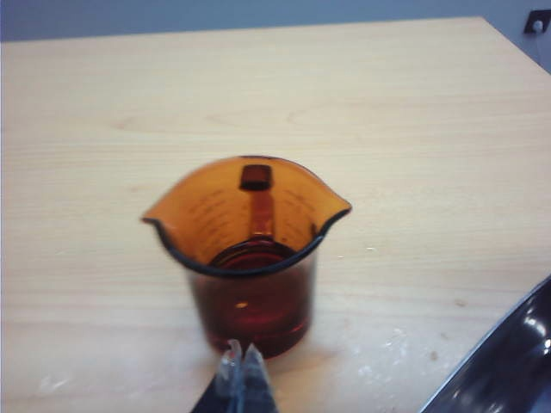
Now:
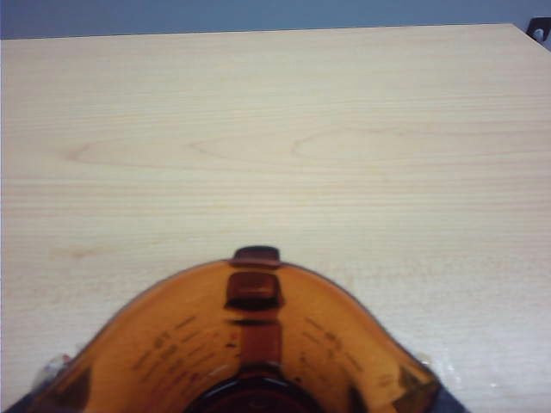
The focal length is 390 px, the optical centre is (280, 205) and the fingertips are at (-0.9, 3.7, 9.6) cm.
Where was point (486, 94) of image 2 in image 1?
[448, 75]
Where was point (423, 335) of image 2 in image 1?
[372, 231]
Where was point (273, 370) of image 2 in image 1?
[269, 238]
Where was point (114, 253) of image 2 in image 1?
[158, 188]
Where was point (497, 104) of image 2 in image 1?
[455, 82]
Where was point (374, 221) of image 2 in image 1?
[347, 165]
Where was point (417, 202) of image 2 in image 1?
[381, 153]
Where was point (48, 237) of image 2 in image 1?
[110, 179]
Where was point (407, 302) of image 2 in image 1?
[364, 213]
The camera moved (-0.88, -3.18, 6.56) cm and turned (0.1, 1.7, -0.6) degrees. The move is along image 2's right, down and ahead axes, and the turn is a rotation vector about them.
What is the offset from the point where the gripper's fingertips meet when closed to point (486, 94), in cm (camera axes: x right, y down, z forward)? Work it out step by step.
In image 1: (448, 75)
Lens distortion: small
Without the rotation = (448, 75) rotated by (-0.1, -1.7, 0.6) degrees = (436, 79)
Disparity in x = 436 − 486 = -50 px
Pixels from centre = 436 − 280 = 156 px
Depth = (focal length × move right − pixels from centre × move ahead) / disparity = (390 × (-0.88) − 156 × 6.56) / (-50) = (-343.2 − 1023.36) / (-50) = -1366.56 / (-50) = 27.3 cm
Right of the camera = (x − centre x) × depth / focal length = (486 − 280) × 27.3 / 390 = 14.4 cm
Down from the camera = (y − centre y) × depth / focal length = (94 − 205) × 27.3 / 390 = -7.8 cm
From the fingertips = (right, down, depth) − fingertips = (14.4, -7.8, 27.3) − (-0.9, 3.7, 9.6) = (15.3, -11.5, 17.7) cm
Between the fingers? no
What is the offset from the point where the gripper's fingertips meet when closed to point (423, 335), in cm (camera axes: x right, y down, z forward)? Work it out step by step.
In image 1: (372, 231)
Lens distortion: small
Without the rotation = (372, 231) rotated by (-0.1, -1.7, 0.6) degrees = (360, 232)
Disparity in y = 232 − 335 = -103 px
Pixels from centre = 232 − 205 = 27 px
Depth = (focal length × move down − pixels from centre × move ahead) / disparity = (390 × (-3.18) − 27 × 6.56) / (-103) = (-1240.2 − 177.12) / (-103) = -1417.32 / (-103) = 13.8 cm
Right of the camera = (x − centre x) × depth / focal length = (423 − 280) × 13.8 / 390 = 5.1 cm
Down from the camera = (y − centre y) × depth / focal length = (335 − 205) × 13.8 / 390 = 4.6 cm
From the fingertips = (right, down, depth) − fingertips = (5.1, 4.6, 13.8) − (-0.9, 3.7, 9.6) = (6.0, 0.9, 4.2) cm
Between the fingers? no
